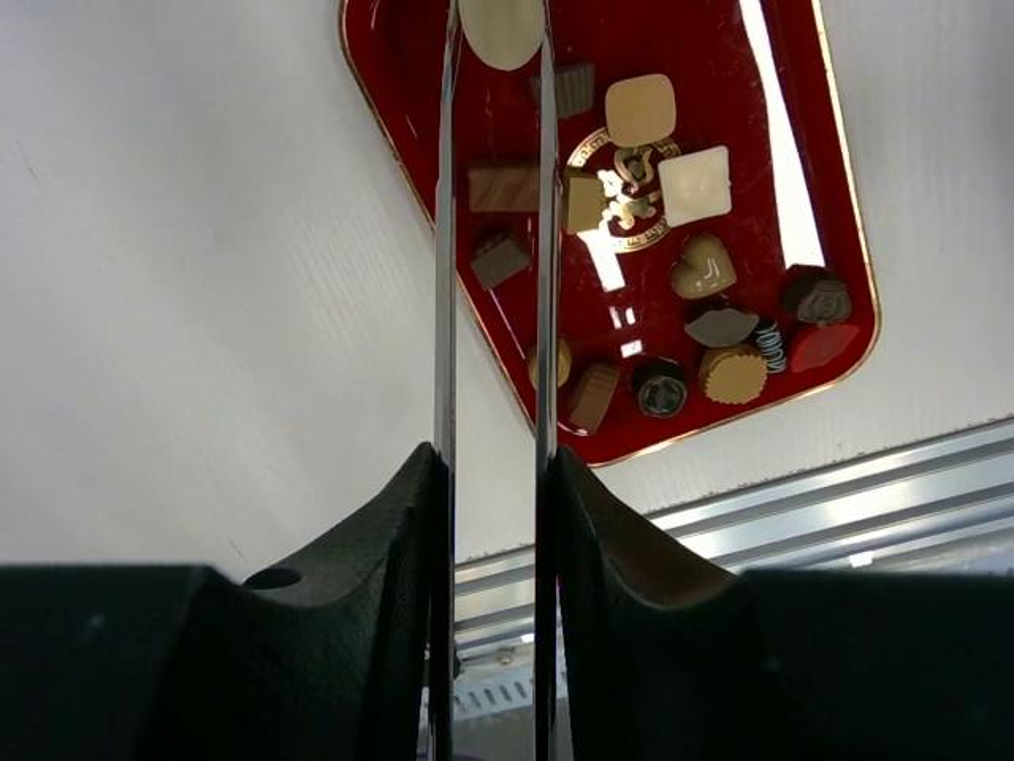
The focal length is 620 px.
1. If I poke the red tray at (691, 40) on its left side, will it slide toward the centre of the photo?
no
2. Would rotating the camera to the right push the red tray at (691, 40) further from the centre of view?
no
